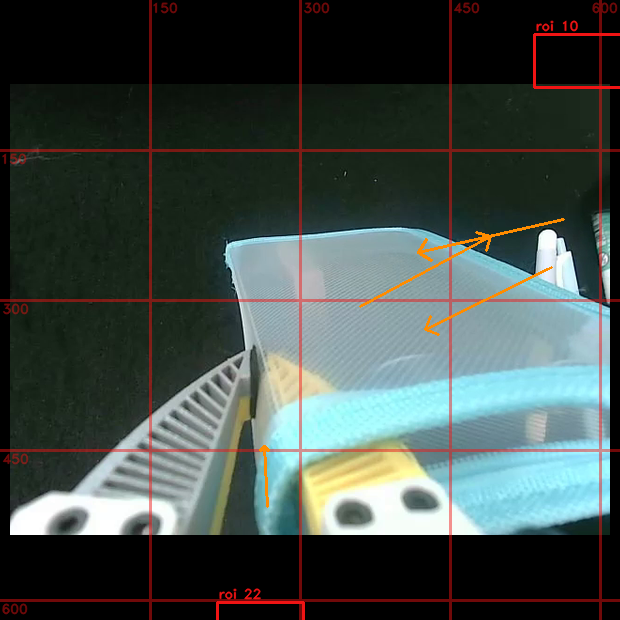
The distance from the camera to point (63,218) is 13.3 inches.
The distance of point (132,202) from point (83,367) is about 5.2 inches.
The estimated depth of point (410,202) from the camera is 13.4 inches.
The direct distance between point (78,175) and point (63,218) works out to 1.5 inches.
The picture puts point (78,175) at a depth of 13.7 inches.
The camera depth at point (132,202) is 13.5 inches.
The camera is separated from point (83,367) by 12.3 inches.
